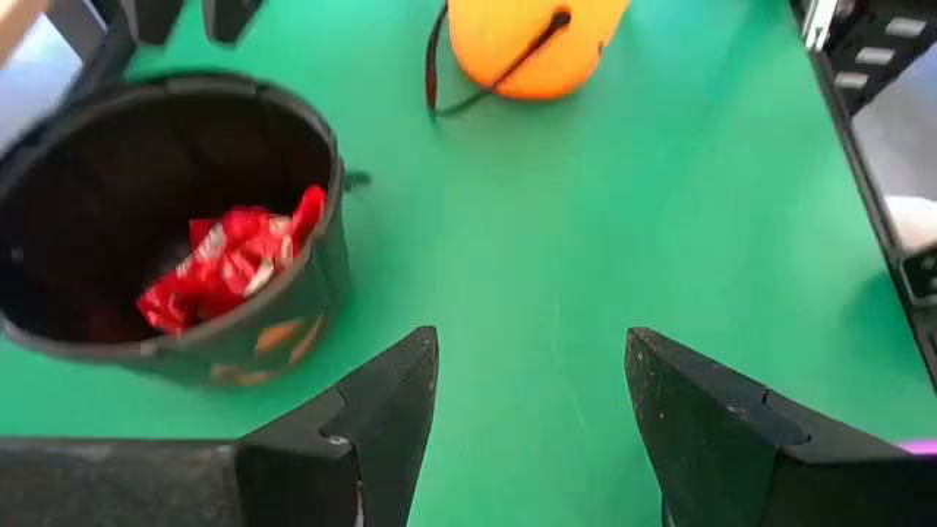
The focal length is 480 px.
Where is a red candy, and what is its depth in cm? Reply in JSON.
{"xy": [245, 243], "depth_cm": 32.1}
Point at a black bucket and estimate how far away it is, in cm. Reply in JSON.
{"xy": [177, 147], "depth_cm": 31.0}
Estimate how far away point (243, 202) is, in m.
0.362
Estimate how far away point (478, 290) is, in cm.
37.4
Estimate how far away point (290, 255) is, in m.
0.305
